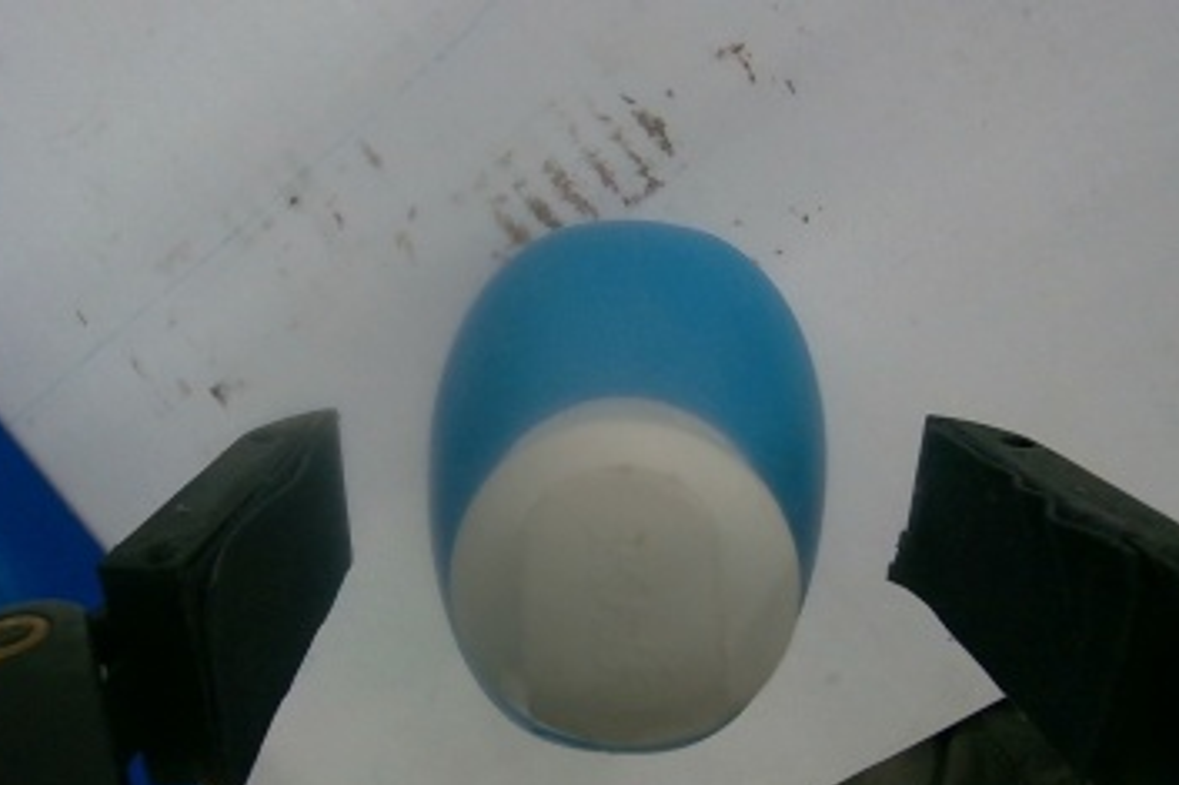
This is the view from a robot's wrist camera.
Please work out how wide the white cap is. Use a full sentence.
The real width of the white cap is roughly 3.1 centimeters.

Range to the white cap? Use a full sentence.
The estimated depth of the white cap from the camera is 5.8 centimeters.

